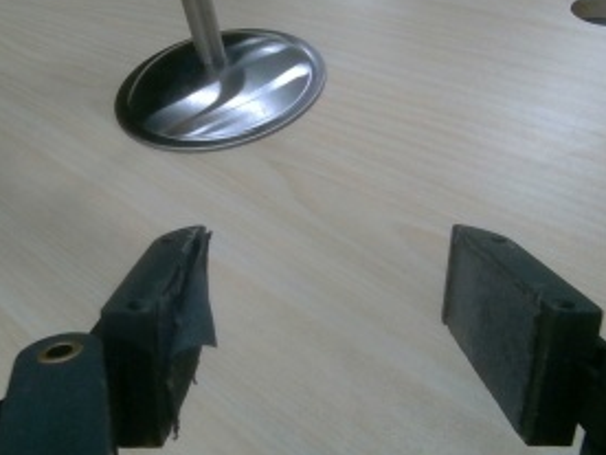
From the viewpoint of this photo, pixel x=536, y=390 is 7.2 cm away.
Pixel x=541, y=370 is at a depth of 7.1 cm.
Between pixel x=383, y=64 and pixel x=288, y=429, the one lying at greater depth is pixel x=383, y=64.
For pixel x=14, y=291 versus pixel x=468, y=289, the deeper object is pixel x=14, y=291.
